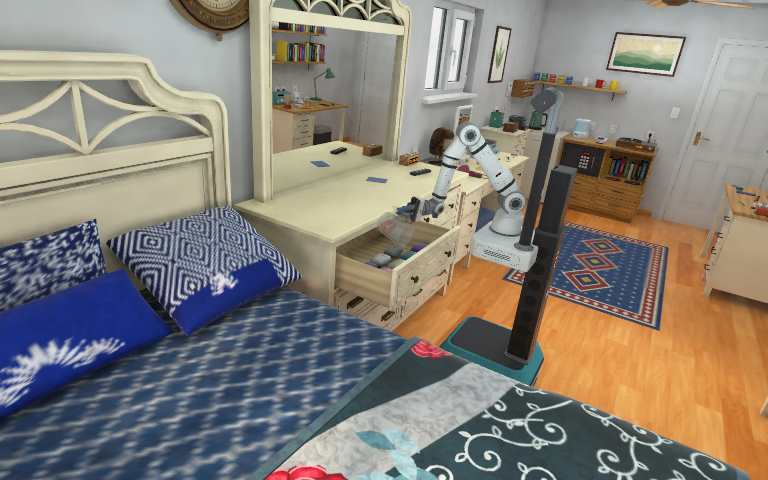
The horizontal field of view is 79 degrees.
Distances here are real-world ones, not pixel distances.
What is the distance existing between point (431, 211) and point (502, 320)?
1443mm

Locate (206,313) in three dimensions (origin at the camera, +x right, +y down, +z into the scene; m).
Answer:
(-0.605, 0.250, 1.581)

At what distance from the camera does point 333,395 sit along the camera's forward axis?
1.381 m

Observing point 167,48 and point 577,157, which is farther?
point 577,157

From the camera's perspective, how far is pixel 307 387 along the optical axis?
1.401 metres

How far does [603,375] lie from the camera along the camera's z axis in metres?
2.788

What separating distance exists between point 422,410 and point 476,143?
4.062ft

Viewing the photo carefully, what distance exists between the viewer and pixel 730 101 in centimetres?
500.7

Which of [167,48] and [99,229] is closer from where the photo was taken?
[99,229]

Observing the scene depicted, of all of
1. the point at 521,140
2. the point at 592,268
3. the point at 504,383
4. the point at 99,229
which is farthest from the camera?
the point at 521,140

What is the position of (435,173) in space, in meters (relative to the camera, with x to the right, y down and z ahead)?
(0.340, -0.439, 3.062)

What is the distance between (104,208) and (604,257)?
13.727ft

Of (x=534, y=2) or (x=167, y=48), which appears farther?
(x=534, y=2)

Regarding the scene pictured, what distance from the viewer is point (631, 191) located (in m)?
5.287

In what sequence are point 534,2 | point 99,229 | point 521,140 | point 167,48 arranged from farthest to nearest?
point 534,2 > point 521,140 > point 167,48 > point 99,229

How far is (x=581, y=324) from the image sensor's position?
3.298 meters

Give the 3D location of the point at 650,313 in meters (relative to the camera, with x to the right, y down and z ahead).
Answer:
(2.022, 0.558, 3.520)

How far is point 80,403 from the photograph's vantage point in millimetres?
1266

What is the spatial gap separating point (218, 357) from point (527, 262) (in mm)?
1340

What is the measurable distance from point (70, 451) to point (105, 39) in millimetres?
1279

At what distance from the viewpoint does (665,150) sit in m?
5.437

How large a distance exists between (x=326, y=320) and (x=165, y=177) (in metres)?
0.838

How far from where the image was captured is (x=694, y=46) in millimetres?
5013
